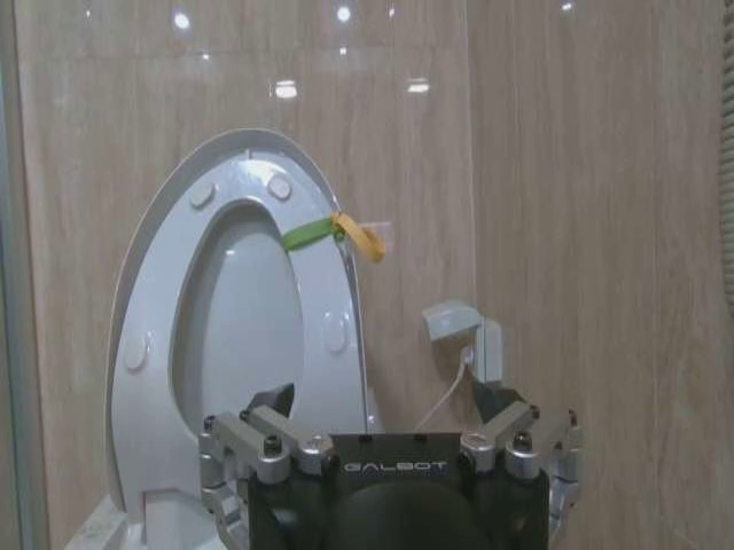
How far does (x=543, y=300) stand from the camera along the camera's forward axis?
23.39 inches

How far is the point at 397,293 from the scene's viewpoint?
0.907 meters

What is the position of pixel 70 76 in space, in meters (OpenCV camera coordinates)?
(-0.707, -0.362, 0.858)

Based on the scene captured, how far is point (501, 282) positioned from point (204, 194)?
1.891 ft

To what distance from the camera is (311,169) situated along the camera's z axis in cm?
63.5

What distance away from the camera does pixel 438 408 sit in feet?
2.900

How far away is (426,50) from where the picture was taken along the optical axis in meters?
0.906

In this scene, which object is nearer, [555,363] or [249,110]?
[555,363]

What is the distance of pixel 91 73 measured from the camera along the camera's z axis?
86.0cm

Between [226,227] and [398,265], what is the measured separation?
421 millimetres

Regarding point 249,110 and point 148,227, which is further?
point 249,110

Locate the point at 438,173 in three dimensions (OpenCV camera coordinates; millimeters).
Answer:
(167, -199, 912)

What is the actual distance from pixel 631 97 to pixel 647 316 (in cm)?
17.5

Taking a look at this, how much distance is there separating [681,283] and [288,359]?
520mm

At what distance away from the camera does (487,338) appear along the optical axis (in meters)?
0.783

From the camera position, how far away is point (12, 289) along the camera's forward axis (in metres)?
0.836

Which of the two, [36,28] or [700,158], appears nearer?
[700,158]

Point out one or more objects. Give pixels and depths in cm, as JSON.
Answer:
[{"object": "lid", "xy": [143, 288], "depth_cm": 58.1}]
